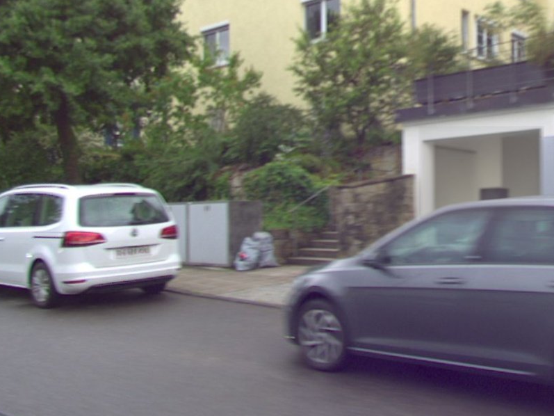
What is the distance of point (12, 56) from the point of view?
60.1ft

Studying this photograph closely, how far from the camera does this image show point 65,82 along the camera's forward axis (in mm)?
17930

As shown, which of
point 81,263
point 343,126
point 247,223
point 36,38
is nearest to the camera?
point 81,263

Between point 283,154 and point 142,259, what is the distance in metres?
6.24

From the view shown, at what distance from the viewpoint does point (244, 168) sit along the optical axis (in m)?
16.4

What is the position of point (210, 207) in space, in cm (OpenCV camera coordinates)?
(-125, -1, 1413)

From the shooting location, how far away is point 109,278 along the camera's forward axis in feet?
32.8

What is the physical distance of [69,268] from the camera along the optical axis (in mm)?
9864

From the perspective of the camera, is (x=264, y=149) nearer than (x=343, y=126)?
Yes

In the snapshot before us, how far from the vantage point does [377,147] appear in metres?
16.7

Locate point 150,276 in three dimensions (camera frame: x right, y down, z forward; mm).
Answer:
(-1746, 947, 10447)

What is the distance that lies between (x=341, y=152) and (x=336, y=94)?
54.4 inches

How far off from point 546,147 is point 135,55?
511 inches

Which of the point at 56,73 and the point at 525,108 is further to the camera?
the point at 56,73

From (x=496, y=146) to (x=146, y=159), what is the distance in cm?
1092

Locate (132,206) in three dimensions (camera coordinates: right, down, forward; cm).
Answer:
(-221, -3, 1157)

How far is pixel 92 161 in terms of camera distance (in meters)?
24.4

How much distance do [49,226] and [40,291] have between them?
0.88 meters

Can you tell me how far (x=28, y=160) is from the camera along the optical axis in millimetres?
22667

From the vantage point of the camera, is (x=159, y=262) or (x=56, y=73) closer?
(x=159, y=262)

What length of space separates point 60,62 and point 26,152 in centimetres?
795

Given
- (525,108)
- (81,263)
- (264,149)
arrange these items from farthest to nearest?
1. (264,149)
2. (525,108)
3. (81,263)

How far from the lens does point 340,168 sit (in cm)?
1668
